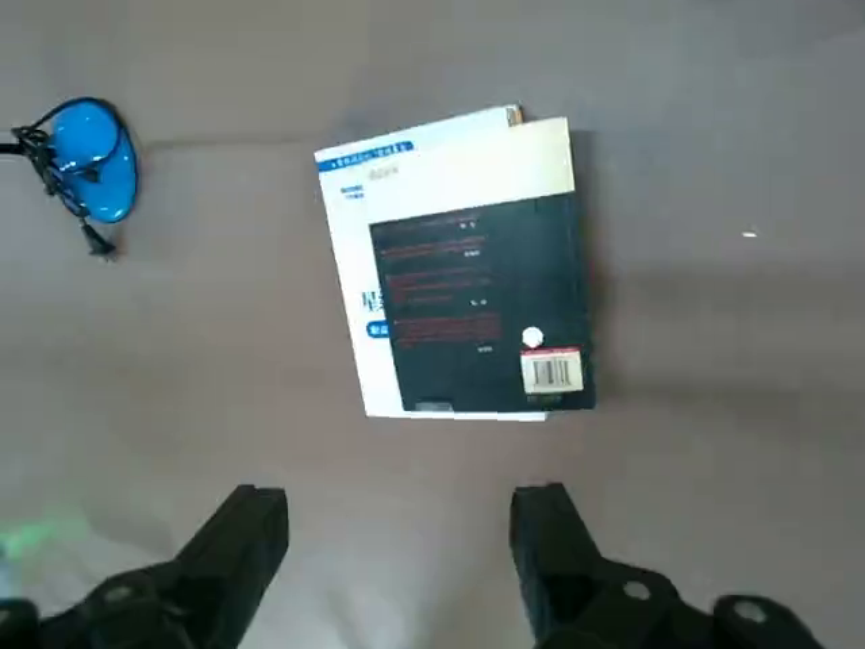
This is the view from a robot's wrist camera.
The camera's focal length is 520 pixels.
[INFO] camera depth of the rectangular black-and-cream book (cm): 38.2
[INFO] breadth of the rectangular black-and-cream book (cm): 16.1
